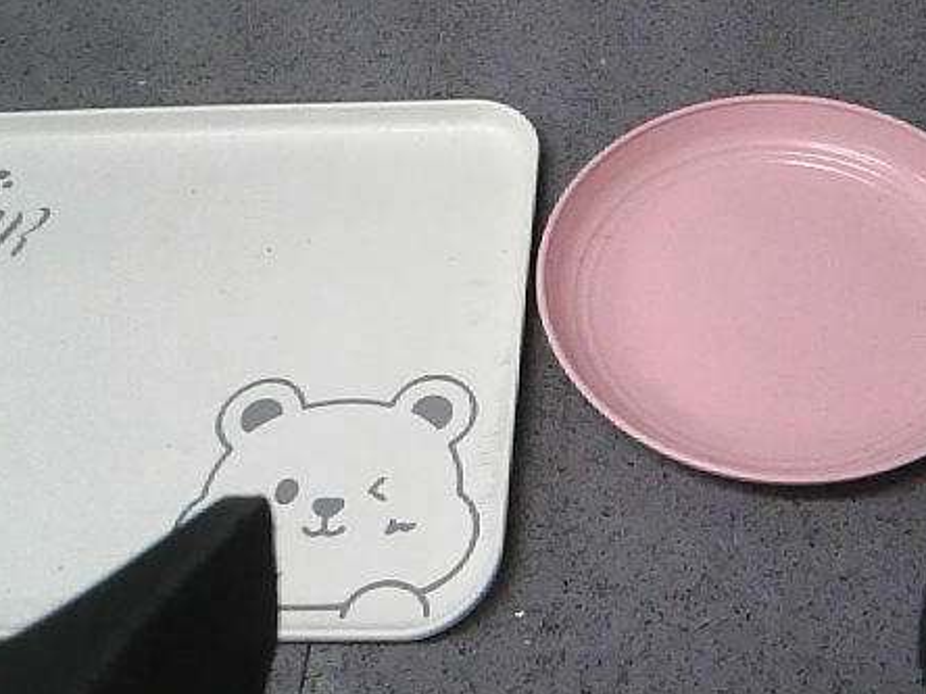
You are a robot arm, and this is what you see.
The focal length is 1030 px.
Operator: Sideways distance, fingertips to the pink plate at column 789, row 286? Round it.
Robot: right 8 cm
Operator: Left or right: which way must the jaws travel to line up with the cream-white rectangular tray at column 205, row 303?
Robot: left
Operator: Let me know the depth of the pink plate at column 789, row 286. Round it.
Robot: approximately 44 cm
